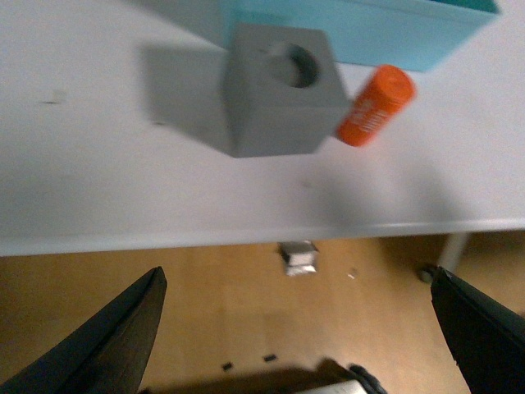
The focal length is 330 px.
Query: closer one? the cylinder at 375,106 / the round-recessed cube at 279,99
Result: Closer: the round-recessed cube
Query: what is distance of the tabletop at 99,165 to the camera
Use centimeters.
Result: Around 28.1cm.
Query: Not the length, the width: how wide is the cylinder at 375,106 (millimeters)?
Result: Around 40mm across.
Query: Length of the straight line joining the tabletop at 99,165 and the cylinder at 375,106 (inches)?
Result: 10.1in
